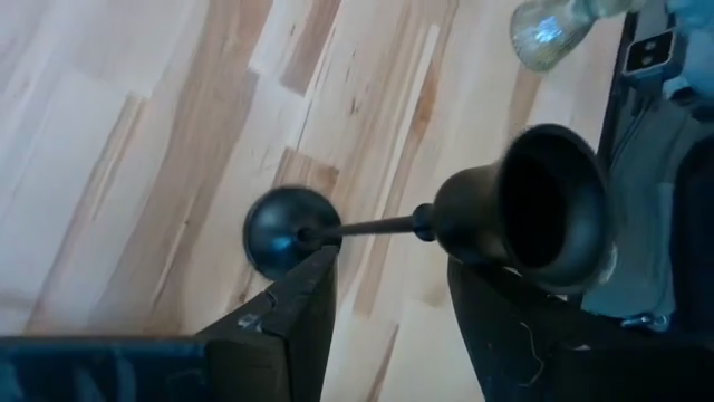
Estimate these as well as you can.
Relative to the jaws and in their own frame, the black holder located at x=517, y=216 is three centimetres to the right, two centimetres up and one centimetre back.
